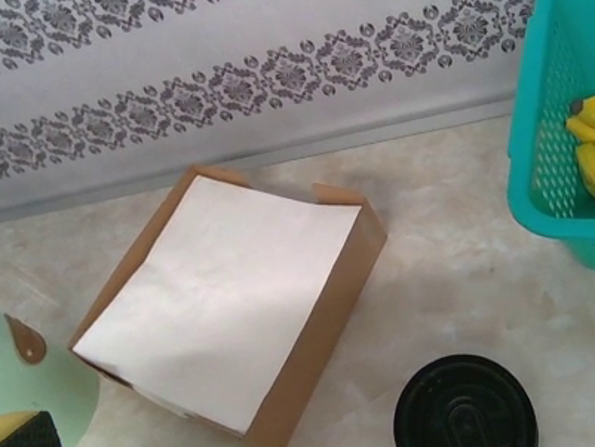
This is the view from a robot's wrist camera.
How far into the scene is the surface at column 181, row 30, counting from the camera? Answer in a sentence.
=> Along the camera's viewing axis, the surface at column 181, row 30 is 55.8 centimeters out.
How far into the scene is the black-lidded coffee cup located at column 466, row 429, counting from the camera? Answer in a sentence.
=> Along the camera's viewing axis, the black-lidded coffee cup located at column 466, row 429 is 37.1 centimeters out.
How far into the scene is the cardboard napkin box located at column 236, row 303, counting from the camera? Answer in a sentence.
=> Along the camera's viewing axis, the cardboard napkin box located at column 236, row 303 is 48.5 centimeters out.
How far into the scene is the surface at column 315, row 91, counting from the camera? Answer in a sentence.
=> Along the camera's viewing axis, the surface at column 315, row 91 is 59.7 centimeters out.
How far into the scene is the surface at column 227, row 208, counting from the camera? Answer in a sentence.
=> Along the camera's viewing axis, the surface at column 227, row 208 is 55.6 centimeters out.
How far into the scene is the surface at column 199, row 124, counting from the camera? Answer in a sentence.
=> Along the camera's viewing axis, the surface at column 199, row 124 is 65.4 centimeters out.
